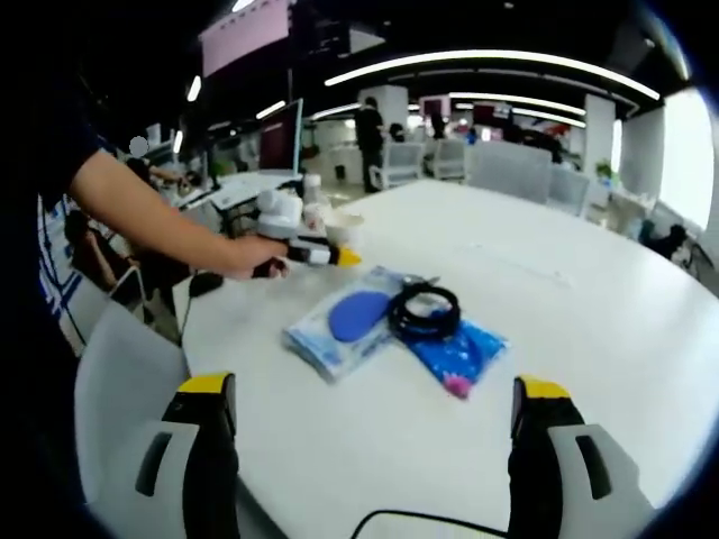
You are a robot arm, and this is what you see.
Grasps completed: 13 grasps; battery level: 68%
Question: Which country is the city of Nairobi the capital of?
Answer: Nairobi is the capital of Kenya.

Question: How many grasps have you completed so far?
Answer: I have completed 13 grasps.

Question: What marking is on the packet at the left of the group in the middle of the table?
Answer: A large blue oval

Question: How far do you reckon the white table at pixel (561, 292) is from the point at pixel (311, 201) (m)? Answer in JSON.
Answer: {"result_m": 0.528}

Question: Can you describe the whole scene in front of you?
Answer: I'm looking at a large white table in an open office with a dark ceiling and long strip lights. A coiled black cable and a couple of packets lie on the table, and someone's arm reaches in from the left holding a device with a yellow tip. Chairs, desks and a few people can be seen in the background.

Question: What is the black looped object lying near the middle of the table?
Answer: A coiled black cable

